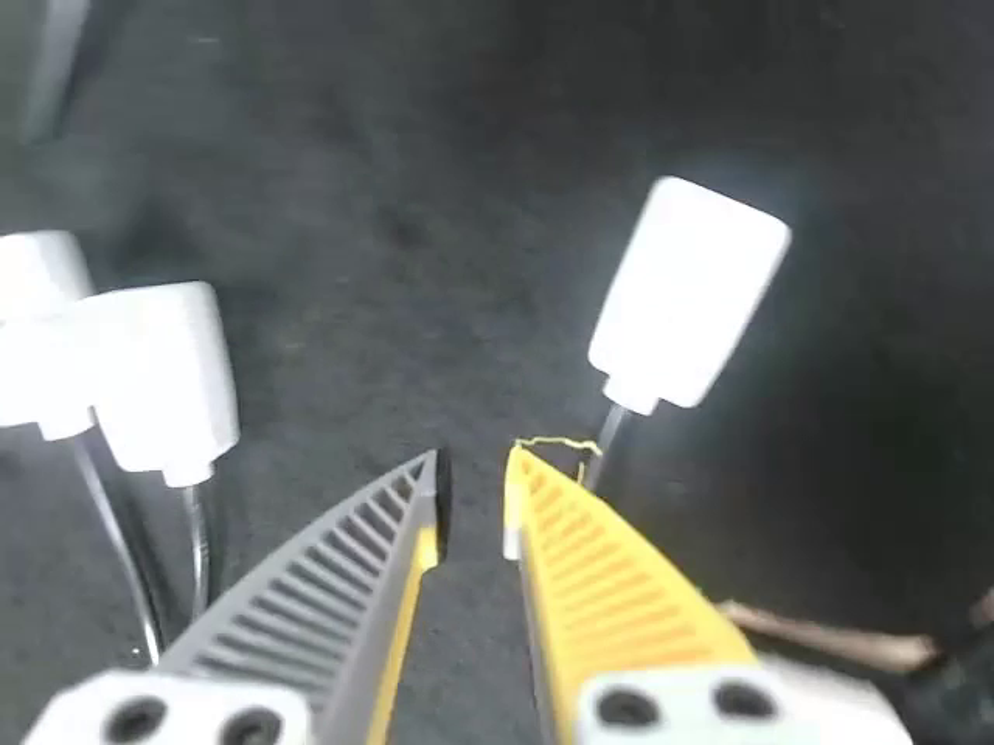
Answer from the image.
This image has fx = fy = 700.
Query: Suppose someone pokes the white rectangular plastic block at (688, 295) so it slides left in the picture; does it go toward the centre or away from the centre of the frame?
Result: toward the centre
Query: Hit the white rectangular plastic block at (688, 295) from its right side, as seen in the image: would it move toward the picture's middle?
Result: yes
